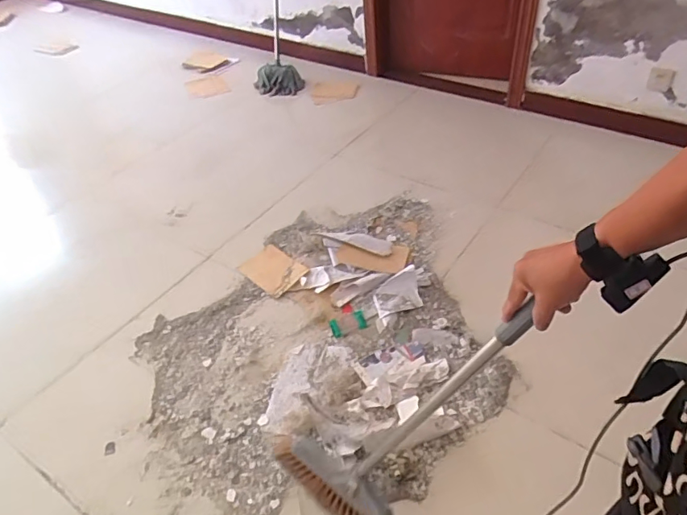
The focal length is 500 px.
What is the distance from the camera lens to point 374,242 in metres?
1.84

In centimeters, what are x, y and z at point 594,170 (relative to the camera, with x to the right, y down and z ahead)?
(107.4, -37.0, 205.5)

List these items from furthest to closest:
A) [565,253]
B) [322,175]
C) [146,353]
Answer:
[322,175] > [146,353] > [565,253]

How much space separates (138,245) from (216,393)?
0.82 metres

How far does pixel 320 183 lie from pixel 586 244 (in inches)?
68.58

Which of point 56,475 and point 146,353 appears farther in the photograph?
point 146,353

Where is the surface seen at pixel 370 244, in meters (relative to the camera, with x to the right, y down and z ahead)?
(0.101, -0.050, 1.831)

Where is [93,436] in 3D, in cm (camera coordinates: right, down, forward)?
(-68.5, 49.4, 141.0)

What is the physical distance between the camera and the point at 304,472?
115.0 centimetres

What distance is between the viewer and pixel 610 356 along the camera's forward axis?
1324mm

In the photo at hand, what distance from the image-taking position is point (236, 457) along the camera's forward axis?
133.0 centimetres

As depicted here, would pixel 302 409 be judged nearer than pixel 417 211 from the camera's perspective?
Yes

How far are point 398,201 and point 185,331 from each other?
3.123 feet

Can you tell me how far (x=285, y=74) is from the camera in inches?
105.71

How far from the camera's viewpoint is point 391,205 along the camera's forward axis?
2001 mm

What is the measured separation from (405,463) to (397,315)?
48.4cm

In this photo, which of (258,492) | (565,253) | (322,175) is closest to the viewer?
(565,253)

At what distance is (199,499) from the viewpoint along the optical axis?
1.26 metres

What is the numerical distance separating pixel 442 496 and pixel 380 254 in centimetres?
84.0

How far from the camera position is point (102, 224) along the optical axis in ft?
6.85

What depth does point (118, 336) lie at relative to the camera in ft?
5.38

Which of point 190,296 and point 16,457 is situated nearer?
point 16,457

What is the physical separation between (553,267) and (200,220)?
176.1 cm
